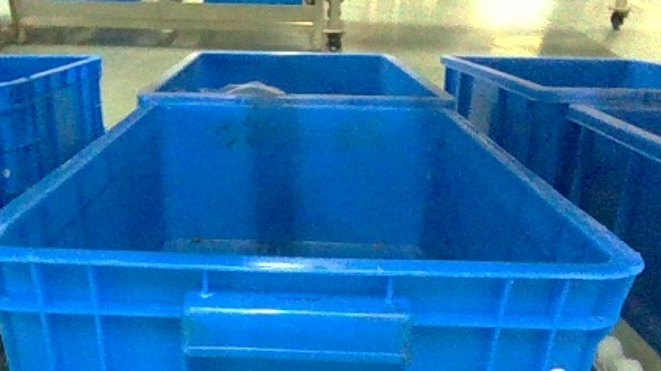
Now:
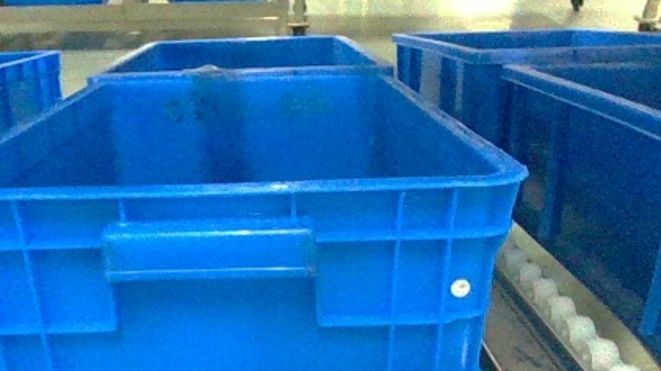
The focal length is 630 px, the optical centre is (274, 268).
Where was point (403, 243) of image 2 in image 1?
[503, 331]
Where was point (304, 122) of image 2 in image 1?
[358, 153]
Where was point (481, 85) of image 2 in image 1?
[543, 122]
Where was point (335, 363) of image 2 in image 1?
out of view
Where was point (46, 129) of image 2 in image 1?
[103, 159]
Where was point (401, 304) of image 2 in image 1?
out of view
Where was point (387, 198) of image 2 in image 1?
[492, 284]
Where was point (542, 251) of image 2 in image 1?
hidden
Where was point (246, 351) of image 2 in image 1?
out of view
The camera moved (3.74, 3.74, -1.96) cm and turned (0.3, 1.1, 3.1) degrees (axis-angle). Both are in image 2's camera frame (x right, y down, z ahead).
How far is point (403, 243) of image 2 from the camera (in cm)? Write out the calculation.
Same point in image 1: (503, 331)
Lens distortion: small
Without the rotation = (503, 331) rotated by (-0.3, -1.1, -3.1) degrees = (493, 322)
Shift in x = 493 - 403 = 90 px
Pixels from centre = 493 - 274 = 219 px
Depth = (focal length · move right - pixels from centre · move ahead) / shift = (630 · 3.74 - 219 · (-1.96)) / 90 = (2356.2 - (-429.24)) / 90 = 2785.44 / 90 = 30.9 cm
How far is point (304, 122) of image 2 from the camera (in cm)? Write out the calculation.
Same point in image 1: (358, 153)
Lens distortion: small
Without the rotation = (358, 153) rotated by (-0.3, -1.1, -3.1) degrees = (339, 153)
Shift in x = 339 - 304 = 35 px
Pixels from centre = 339 - 274 = 65 px
Depth = (focal length · move right - pixels from centre · move ahead) / shift = (630 · 3.74 - 65 · (-1.96)) / 35 = (2356.2 - (-127.4)) / 35 = 2483.6 / 35 = 71.0 cm
